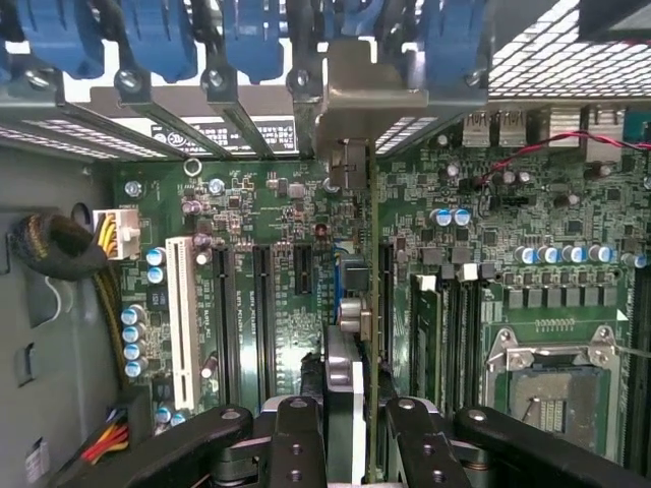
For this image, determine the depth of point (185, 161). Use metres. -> around 0.201 m
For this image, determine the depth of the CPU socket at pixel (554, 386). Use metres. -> around 0.218 m
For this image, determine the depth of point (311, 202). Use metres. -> around 0.205 m
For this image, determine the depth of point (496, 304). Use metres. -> around 0.214 m
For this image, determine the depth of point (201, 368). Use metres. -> around 0.207 m
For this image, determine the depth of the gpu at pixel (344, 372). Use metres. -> around 0.122 m
